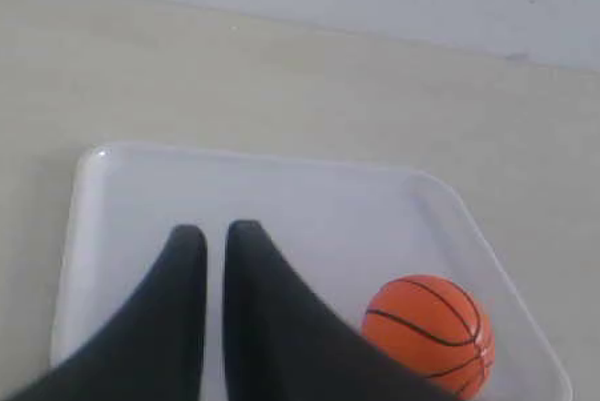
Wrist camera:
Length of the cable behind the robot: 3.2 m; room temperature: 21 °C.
[request] how far forward along the gripper's pointing direction is the tray at [258, 181] relative to the finger tips
[reply] About 29.9 centimetres.
[request] How far must the fingertips go to be at the ball at [430, 335]?
[reply] About 20.1 centimetres.
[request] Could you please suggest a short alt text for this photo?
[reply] Gripper above a toy basketball on a tray
[request] Does the direction the gripper faces take it within 5.1 centimetres of the tray at [258, 181]? Yes or no?
[reply] No.
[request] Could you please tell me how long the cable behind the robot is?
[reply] The cable behind the robot is 3.2 m long.
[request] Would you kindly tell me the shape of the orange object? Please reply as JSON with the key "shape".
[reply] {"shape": "sphere"}
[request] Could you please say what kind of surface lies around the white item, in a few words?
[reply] A plain, pale beige surface
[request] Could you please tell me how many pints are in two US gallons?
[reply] 16 US pints
